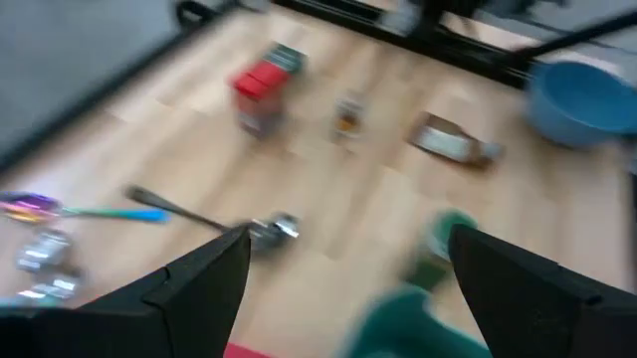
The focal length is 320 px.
<question>For the teal bin at column 401, row 333, what's the left/right correction for the gripper? Use a full sentence.</question>
<answer>To line the gripper up with the teal bin at column 401, row 333, it needs to move 6.2 cm right.</answer>
<question>Please estimate how far the teal bin at column 401, row 333 lies ahead of the gripper tips along its pointing axis. Use a full sentence.</question>
<answer>The approach depth from the fingertips to the teal bin at column 401, row 333 is about 13.1 cm.</answer>
<question>Looking through the gripper camera, what's the vertical distance between the gripper's aim line and the teal bin at column 401, row 333? Use a full sentence.</question>
<answer>In the gripper's frame, the teal bin at column 401, row 333's up/down displacement from the approach line is 17.4 cm down.</answer>
